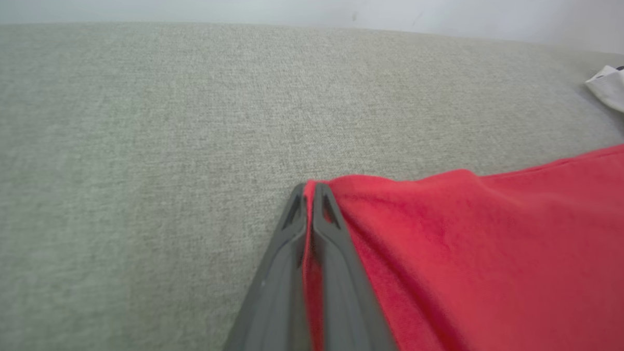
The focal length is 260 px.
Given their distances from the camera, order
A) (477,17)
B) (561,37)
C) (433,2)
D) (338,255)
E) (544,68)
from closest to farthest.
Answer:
(338,255) → (544,68) → (433,2) → (477,17) → (561,37)

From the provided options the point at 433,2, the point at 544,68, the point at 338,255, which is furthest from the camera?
the point at 433,2

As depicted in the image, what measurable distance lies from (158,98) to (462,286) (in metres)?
0.147

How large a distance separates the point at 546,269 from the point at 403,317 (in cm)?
6.2

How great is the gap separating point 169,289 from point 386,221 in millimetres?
75

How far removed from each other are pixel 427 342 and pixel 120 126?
0.460 ft

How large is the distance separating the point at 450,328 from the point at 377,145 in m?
0.073

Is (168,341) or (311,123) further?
(311,123)

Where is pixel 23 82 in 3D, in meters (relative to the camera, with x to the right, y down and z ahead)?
(-0.143, -0.046, 0.112)

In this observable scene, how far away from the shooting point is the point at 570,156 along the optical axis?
13.7 cm

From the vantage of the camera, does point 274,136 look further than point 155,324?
Yes

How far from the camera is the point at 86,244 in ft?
0.257

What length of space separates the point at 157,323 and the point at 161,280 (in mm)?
12

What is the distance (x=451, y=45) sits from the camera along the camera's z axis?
0.650ft

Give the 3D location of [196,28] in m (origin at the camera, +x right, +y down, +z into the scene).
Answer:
(-0.077, -0.097, 0.160)

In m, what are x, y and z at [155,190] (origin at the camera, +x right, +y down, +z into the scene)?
(-0.057, 0.005, 0.091)

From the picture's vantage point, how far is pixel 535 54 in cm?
22.0

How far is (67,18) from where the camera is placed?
0.872ft

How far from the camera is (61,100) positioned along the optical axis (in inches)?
4.26

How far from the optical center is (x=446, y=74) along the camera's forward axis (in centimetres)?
16.7

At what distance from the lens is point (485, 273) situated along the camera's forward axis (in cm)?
9.2

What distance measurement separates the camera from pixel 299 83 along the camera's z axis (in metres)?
0.136
